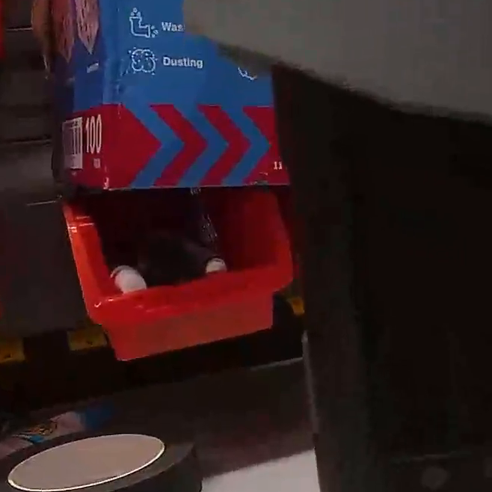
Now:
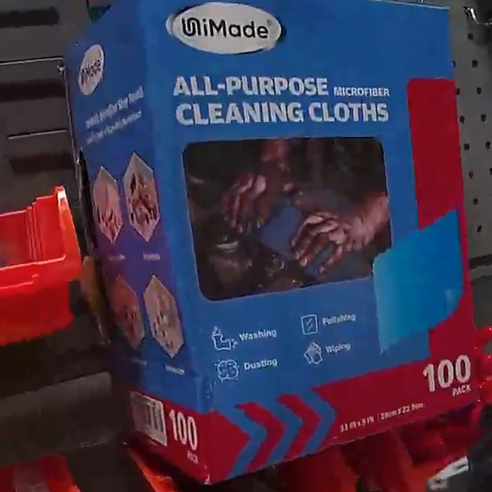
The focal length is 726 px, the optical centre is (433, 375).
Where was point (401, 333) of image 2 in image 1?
hidden
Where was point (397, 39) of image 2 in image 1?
out of view
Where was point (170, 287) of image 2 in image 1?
out of view
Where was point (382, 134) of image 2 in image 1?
out of view
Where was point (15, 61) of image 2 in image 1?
out of view
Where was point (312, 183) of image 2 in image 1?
out of view
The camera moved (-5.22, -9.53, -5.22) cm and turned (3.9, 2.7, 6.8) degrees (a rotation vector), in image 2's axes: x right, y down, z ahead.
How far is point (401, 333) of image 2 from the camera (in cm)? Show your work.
Match in image 1: hidden, so can't triangulate
Depth: about 41.2 cm
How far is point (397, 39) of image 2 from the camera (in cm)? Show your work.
Match in image 1: out of view, so can't triangulate
Depth: about 38.6 cm
